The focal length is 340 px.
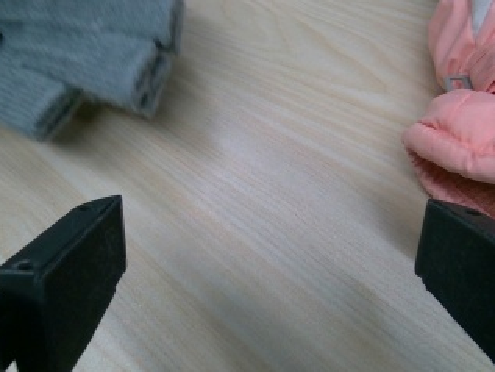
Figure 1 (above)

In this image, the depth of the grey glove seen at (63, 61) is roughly 0.137 metres.
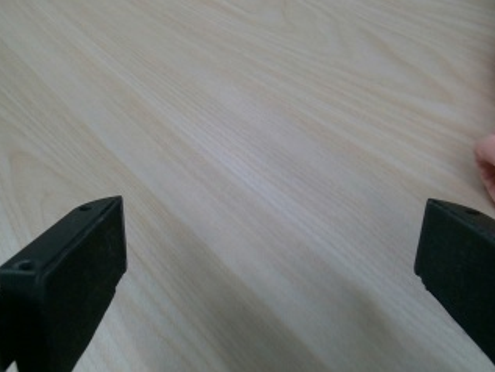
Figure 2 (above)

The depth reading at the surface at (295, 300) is 0.125 metres.
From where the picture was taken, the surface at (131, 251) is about 0.140 metres away.
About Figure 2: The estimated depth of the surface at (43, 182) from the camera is 0.162 metres.
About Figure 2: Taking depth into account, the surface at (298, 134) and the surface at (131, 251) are 0.092 metres apart.
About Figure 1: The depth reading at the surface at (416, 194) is 0.140 metres.
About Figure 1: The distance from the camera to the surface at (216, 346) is 0.117 metres.
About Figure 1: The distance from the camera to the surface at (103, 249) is 0.076 metres.
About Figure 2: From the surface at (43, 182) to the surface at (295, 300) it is 0.131 metres.
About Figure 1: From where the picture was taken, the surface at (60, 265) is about 0.061 metres away.
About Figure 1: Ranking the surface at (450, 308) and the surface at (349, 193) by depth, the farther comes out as the surface at (349, 193).
